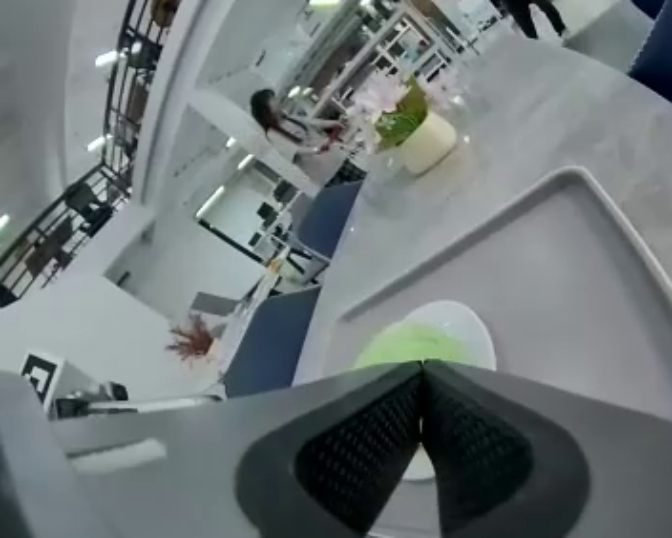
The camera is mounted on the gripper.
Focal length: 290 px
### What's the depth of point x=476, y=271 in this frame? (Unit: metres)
about 0.265 metres

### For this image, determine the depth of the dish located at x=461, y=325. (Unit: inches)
about 9.5 inches

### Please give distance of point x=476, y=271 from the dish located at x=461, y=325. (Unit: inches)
about 2.4 inches

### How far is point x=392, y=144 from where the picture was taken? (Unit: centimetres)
about 51.4 centimetres

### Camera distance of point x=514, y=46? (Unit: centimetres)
about 50.4 centimetres

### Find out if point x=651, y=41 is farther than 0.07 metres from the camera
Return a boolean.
true

